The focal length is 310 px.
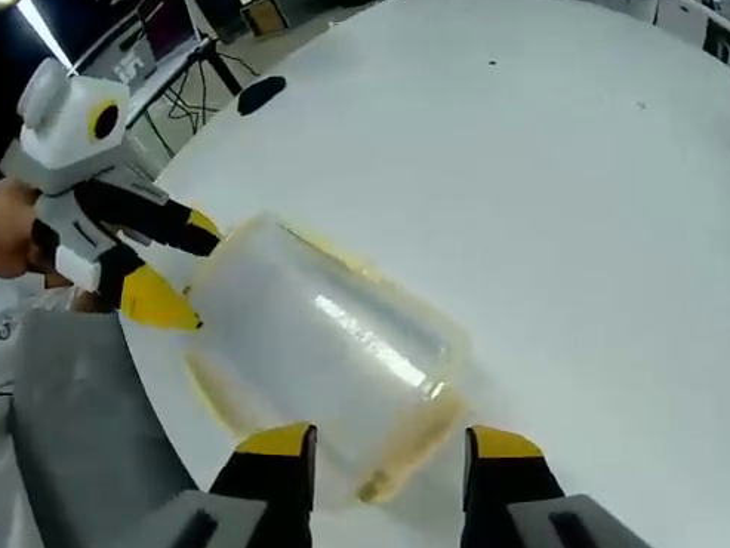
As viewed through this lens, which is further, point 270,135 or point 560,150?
point 270,135

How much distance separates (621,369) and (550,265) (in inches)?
3.59

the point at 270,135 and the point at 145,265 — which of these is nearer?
the point at 145,265

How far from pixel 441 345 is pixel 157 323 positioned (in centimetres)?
17.5

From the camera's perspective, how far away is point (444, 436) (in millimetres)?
170

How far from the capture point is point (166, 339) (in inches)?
11.52

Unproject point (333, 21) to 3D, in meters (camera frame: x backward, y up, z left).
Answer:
(-2.923, 3.136, 0.445)

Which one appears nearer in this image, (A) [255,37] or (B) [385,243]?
(B) [385,243]

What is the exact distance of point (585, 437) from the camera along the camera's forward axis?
0.136 m

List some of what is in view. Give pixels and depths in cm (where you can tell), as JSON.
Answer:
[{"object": "white table", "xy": [575, 194], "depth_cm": 20.9}, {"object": "clear container", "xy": [316, 342]}]

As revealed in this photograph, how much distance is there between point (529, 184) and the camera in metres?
0.228

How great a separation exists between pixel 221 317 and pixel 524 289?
0.860 ft

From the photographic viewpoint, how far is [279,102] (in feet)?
1.485

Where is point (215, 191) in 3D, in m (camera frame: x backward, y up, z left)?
(-0.384, 0.112, 0.207)

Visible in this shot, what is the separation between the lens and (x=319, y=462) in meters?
0.187

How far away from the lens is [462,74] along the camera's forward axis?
1.088 ft

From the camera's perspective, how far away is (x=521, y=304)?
19.0 centimetres

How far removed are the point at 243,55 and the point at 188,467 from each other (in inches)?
193.92
